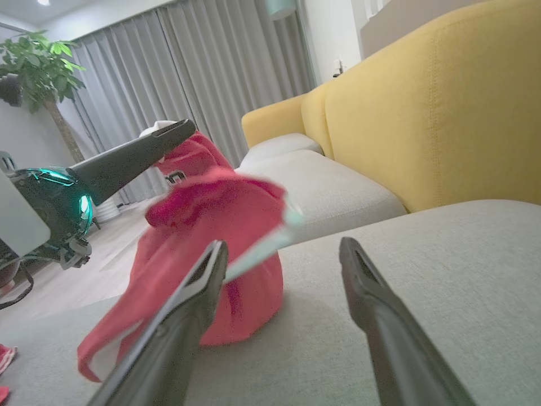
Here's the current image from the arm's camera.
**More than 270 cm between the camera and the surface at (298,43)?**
yes

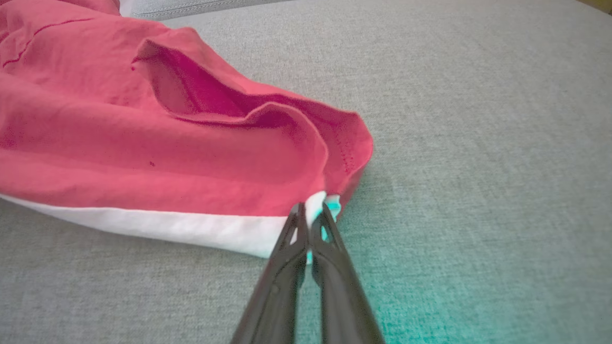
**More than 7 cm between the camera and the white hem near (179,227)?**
yes

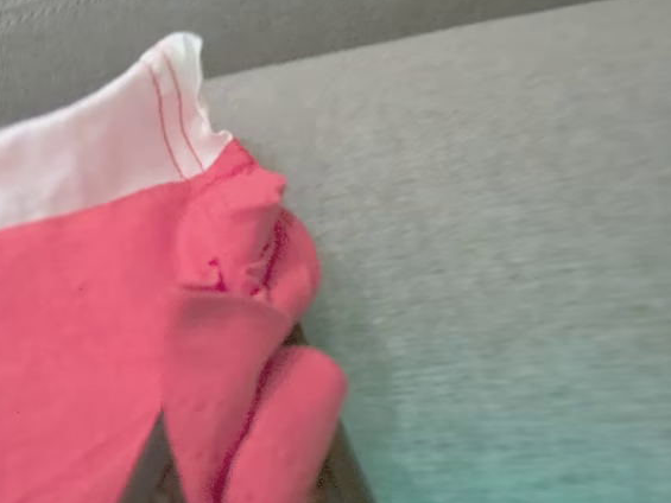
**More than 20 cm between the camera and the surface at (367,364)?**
no

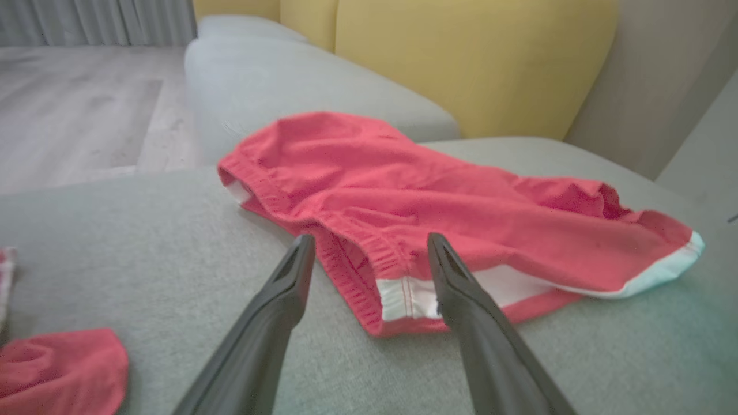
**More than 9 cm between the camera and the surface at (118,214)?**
yes

